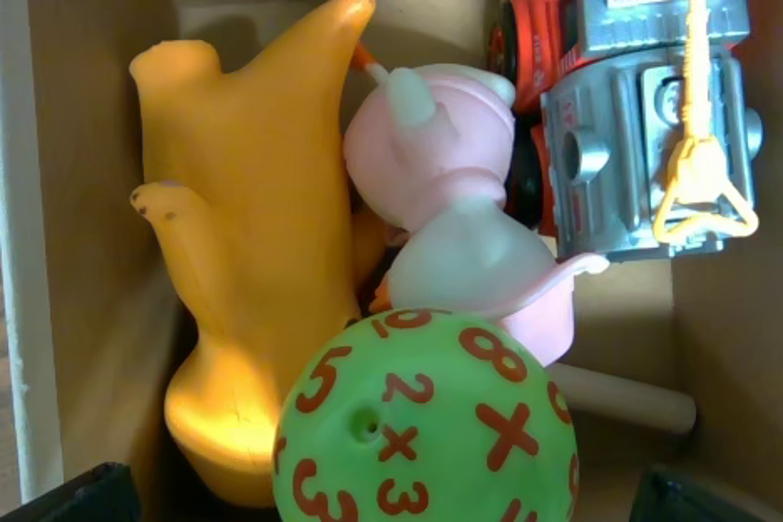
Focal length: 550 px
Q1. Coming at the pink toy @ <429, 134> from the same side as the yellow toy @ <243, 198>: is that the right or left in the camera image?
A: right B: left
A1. B

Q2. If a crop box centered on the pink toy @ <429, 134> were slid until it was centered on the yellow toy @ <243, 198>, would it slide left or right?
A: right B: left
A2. B

